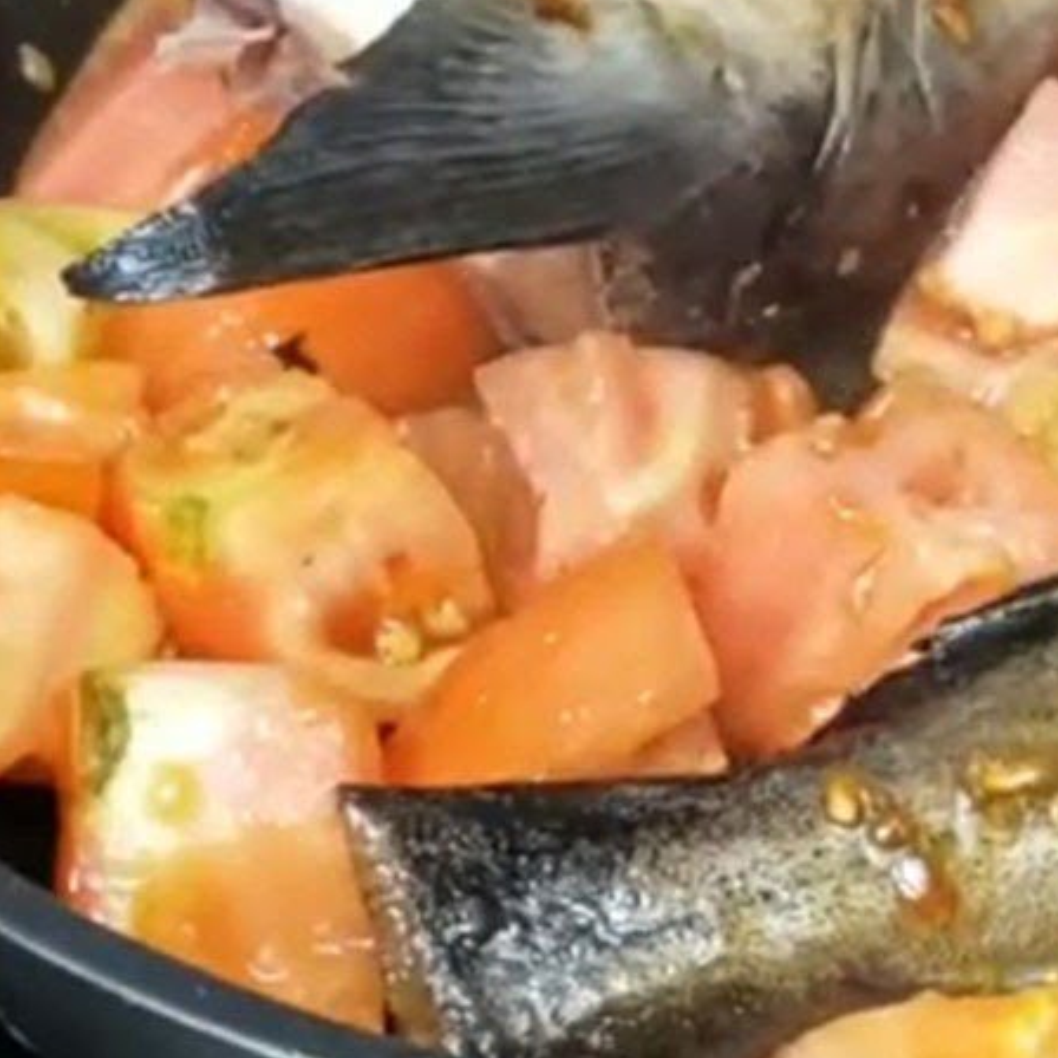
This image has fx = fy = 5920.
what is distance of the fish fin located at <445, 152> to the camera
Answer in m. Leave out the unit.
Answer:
0.580
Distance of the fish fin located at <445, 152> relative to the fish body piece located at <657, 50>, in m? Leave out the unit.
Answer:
0.034
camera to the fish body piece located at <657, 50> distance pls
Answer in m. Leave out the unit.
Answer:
0.605
